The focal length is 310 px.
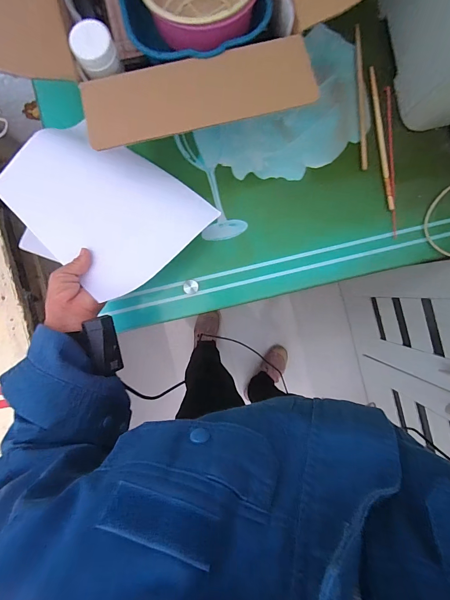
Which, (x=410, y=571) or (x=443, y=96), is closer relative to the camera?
(x=410, y=571)

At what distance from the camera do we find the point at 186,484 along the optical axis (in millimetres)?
189

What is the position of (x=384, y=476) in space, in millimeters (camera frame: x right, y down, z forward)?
(108, 120, 213)

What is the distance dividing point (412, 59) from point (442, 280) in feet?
1.323

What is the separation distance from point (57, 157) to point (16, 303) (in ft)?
1.039

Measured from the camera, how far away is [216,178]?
0.531 m

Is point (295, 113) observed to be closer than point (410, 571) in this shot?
No

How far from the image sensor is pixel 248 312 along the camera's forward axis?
2.139m

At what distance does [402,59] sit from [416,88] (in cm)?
6.0

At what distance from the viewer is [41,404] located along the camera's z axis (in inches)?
13.14

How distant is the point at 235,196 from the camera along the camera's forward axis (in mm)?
546

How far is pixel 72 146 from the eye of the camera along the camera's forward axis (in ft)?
1.605

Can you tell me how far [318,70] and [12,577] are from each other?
27.11 inches

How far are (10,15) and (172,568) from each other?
0.587 metres

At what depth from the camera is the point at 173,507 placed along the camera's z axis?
17.7 cm

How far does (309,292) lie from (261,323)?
40.0 centimetres

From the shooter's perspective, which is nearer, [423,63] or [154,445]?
[154,445]

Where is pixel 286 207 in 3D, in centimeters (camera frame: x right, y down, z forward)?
(10.7, -16.0, 54.6)

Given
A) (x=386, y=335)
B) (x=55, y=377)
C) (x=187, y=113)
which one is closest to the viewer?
(x=55, y=377)

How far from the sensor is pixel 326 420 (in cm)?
26.2

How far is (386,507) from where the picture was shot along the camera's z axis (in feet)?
0.653

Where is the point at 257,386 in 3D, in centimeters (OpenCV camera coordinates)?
(12.6, 33.3, 121.2)

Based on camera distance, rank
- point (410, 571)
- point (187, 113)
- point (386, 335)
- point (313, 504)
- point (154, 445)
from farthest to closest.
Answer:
point (386, 335) → point (187, 113) → point (154, 445) → point (313, 504) → point (410, 571)
